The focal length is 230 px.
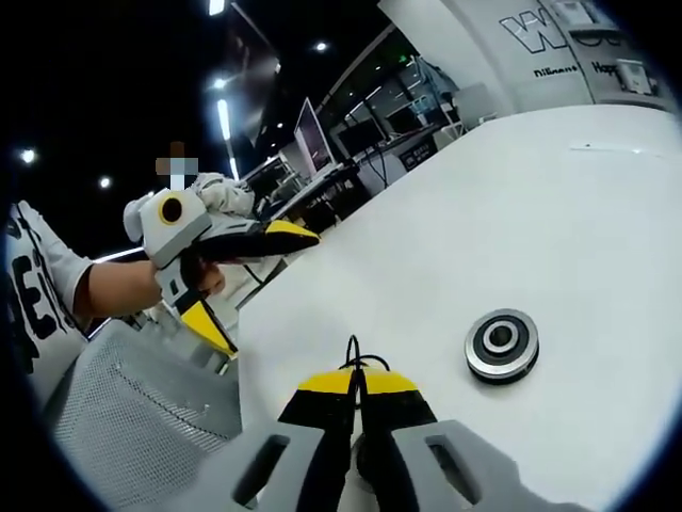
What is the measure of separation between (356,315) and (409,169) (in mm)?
2005

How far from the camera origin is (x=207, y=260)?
21.1 cm

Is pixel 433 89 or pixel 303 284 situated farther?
pixel 433 89

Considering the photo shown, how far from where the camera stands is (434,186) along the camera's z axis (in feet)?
1.28

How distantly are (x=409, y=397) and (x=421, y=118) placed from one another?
2748 mm

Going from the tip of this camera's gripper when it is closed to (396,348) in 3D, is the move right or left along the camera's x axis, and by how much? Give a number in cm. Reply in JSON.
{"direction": "right", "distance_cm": 3.0}

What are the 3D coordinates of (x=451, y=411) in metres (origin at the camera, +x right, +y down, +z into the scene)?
(0.054, 0.079, 0.092)

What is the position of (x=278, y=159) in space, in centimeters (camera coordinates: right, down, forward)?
(-156.9, -223.8, 438.1)

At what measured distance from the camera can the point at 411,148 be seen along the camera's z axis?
1868 mm

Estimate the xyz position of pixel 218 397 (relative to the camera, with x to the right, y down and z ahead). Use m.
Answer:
(-0.154, 0.158, 0.196)

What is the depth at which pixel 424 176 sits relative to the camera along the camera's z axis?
0.48 m

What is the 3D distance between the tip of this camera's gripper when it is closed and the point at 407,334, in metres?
0.05

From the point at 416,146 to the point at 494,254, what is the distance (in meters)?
2.08

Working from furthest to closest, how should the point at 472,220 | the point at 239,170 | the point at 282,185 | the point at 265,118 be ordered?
the point at 239,170, the point at 282,185, the point at 265,118, the point at 472,220

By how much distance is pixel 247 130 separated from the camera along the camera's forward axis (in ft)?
2.56

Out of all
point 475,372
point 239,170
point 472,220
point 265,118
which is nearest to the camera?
point 475,372

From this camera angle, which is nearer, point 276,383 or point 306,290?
point 276,383

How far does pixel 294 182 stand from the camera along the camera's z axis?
12.638ft

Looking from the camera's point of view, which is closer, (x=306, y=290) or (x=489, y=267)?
(x=489, y=267)

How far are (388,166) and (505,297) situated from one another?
6.415 feet

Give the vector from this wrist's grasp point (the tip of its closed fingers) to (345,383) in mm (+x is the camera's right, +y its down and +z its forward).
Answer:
(-6, -11, -41)

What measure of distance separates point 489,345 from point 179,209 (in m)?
0.26

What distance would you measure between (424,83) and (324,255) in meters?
2.41

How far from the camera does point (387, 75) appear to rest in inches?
105.82

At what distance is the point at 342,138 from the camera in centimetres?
229.8

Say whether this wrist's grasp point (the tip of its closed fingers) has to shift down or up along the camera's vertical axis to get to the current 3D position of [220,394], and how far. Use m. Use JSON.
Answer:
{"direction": "down", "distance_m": 0.095}

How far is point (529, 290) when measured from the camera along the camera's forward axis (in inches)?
4.63
